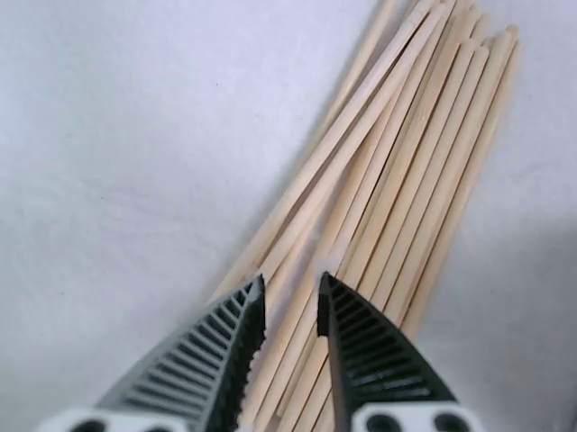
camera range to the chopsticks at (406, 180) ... 157 mm.
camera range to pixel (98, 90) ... 154 mm.
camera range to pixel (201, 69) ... 156 mm.
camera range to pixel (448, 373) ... 156 mm.
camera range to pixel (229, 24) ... 158 mm.
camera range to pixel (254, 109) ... 157 mm.
